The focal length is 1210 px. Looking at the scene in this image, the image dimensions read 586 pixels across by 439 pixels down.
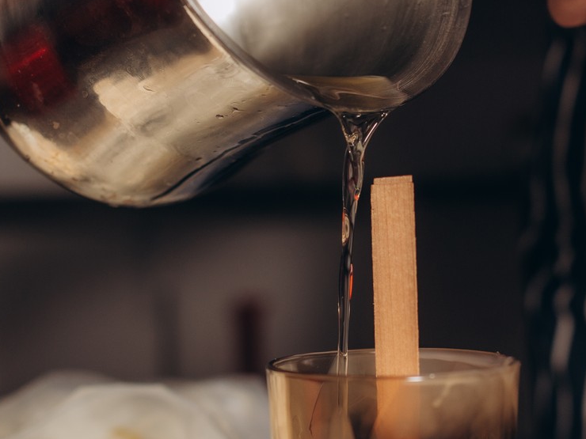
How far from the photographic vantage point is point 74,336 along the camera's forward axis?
2.08 metres

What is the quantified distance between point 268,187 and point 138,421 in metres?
1.14

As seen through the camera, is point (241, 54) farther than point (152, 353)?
No

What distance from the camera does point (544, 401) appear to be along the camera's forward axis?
4.12ft

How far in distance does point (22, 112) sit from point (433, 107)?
1.34 meters

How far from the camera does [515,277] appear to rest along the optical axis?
6.48 feet

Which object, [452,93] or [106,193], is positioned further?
[452,93]

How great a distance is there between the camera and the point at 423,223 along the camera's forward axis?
6.49 ft

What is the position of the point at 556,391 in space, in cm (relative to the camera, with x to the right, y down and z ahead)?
(27, 17, 123)

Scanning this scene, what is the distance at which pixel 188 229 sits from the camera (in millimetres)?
2028

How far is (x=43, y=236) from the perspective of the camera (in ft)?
6.74

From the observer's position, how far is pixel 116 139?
638 mm

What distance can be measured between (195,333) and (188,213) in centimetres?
21

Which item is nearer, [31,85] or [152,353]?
[31,85]

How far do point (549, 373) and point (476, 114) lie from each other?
78 centimetres

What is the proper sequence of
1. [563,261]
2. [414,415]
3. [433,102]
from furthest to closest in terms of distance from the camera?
[433,102] → [563,261] → [414,415]

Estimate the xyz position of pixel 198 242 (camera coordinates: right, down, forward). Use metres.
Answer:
(-0.16, 0.04, 2.03)

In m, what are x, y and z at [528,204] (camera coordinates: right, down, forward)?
(0.26, -0.02, 1.34)

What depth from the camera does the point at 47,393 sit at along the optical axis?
0.94m

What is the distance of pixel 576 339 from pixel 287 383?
725 mm

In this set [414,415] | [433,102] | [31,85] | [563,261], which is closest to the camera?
[414,415]

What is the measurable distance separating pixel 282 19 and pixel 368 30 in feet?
0.19

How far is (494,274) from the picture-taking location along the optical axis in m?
1.98
